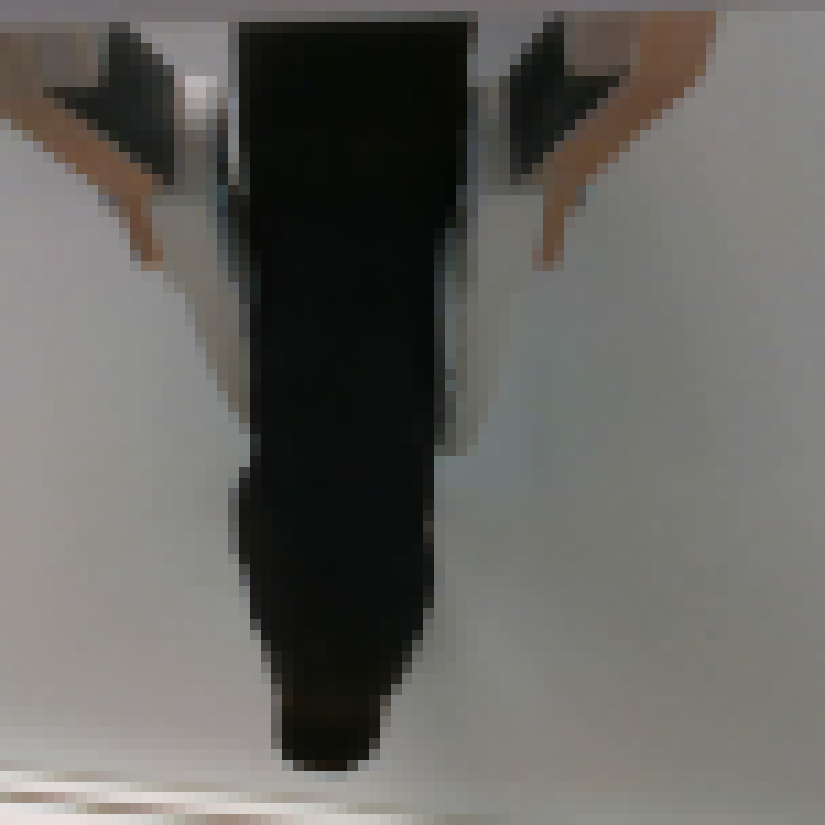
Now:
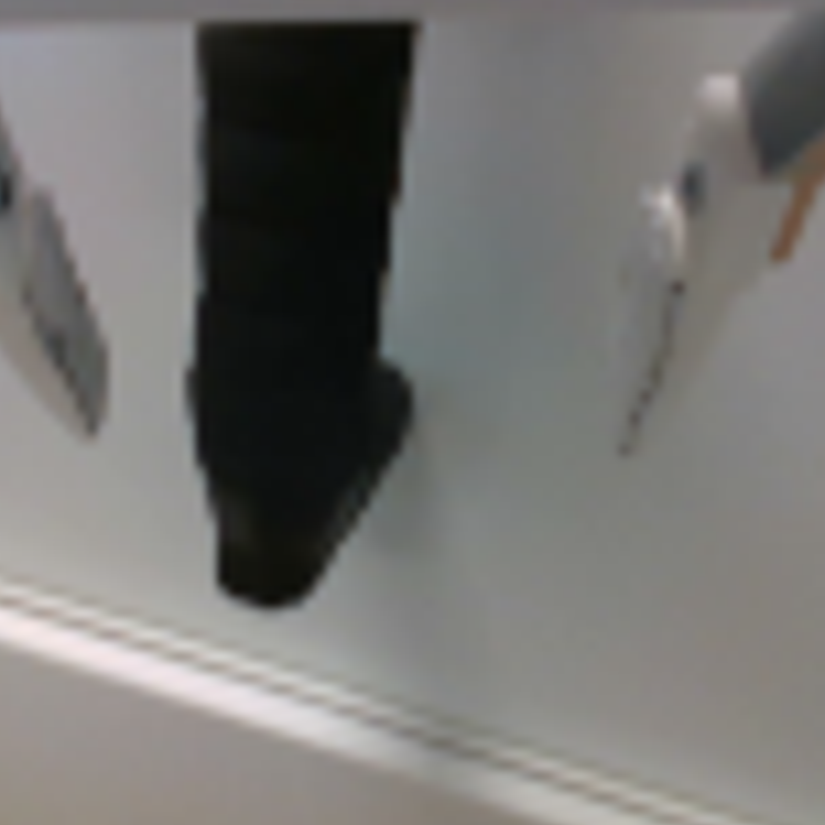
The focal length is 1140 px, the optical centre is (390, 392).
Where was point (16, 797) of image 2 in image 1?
out of view
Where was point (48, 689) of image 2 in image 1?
out of view
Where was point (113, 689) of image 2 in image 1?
out of view
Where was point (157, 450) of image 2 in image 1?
out of view
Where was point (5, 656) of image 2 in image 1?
out of view
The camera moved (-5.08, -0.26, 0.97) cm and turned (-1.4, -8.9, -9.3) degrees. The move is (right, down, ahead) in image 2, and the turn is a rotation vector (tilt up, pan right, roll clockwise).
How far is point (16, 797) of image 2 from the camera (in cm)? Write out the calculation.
Match in image 1: out of view, so can't triangulate
Depth ≈ 37.8 cm
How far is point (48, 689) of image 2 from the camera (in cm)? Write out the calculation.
Match in image 1: out of view, so can't triangulate
Depth ≈ 35.2 cm
